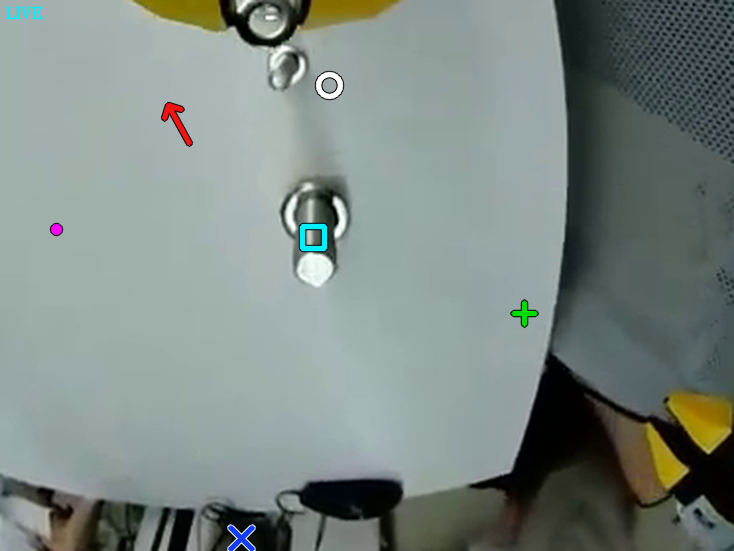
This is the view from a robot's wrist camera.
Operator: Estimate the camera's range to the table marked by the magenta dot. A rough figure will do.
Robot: 22 cm
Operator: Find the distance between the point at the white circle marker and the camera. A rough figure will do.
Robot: 20 cm
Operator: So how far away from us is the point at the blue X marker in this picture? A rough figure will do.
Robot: 205 cm
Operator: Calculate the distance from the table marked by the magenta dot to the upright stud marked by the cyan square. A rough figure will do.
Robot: 19 cm
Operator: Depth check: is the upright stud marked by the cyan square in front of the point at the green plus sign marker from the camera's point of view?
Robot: Yes
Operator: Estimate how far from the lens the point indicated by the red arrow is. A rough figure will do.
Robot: 19 cm
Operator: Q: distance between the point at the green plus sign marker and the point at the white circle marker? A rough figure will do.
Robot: 22 cm
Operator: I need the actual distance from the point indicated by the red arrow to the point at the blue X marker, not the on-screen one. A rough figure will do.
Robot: 258 cm
